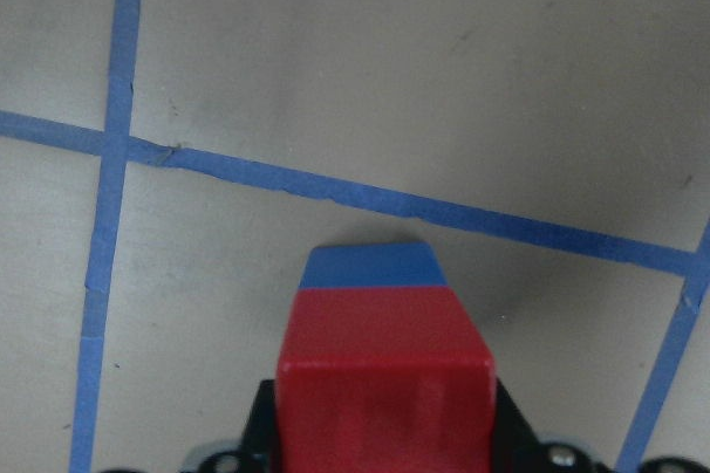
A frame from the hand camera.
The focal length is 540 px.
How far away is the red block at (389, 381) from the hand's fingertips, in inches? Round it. 2 inches
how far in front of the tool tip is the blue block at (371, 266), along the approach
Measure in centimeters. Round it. 3 centimeters
